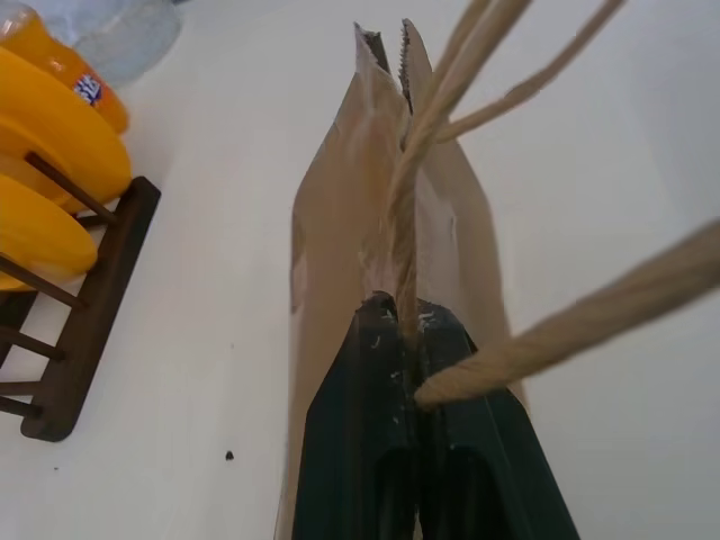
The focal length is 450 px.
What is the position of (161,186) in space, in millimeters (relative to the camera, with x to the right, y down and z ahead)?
(-171, -73, 380)

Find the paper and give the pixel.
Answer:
(338, 226)

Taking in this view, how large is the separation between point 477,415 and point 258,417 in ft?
0.661

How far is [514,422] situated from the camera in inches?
2.43

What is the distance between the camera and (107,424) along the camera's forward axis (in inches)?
10.79

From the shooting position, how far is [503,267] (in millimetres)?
231

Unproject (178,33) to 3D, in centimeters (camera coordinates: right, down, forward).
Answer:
(-21.7, -28.4, 52.3)

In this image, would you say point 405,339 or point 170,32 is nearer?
point 405,339

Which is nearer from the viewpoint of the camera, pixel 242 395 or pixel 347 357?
pixel 347 357

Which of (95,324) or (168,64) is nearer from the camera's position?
(95,324)

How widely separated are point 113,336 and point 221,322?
3.58 inches

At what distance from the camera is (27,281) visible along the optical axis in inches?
10.92

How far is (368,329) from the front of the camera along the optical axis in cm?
7.5

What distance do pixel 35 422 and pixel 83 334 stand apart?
59 mm

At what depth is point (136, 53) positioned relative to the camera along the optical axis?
0.488 metres

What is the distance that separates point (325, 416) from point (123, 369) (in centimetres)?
27.9

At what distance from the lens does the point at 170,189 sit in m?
0.374

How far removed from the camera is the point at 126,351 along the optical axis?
0.981 feet
